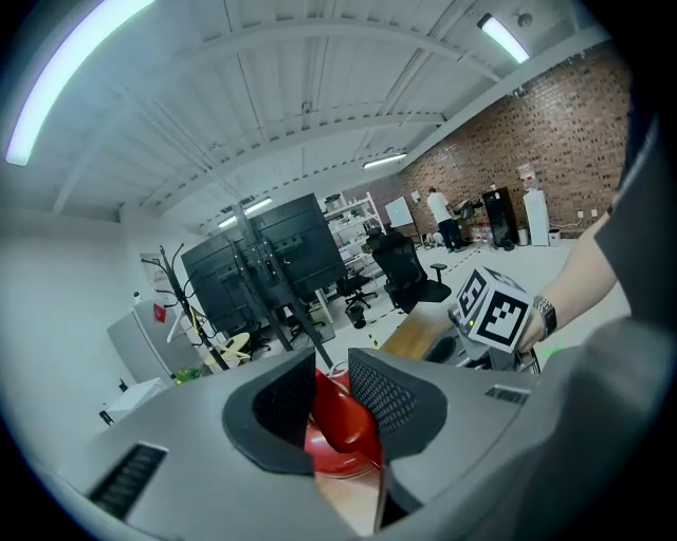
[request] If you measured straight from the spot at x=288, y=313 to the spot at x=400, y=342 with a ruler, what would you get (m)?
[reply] 1.92 m.
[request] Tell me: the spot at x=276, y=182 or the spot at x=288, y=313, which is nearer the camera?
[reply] The spot at x=288, y=313.
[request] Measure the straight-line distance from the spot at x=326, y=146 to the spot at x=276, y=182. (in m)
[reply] 1.30 m.
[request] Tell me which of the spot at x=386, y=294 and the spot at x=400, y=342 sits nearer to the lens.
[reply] The spot at x=400, y=342.
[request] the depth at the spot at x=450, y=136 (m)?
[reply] 2.38 m.
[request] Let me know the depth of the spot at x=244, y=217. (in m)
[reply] 0.98 m.
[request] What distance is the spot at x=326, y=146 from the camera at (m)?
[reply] 2.54 m.
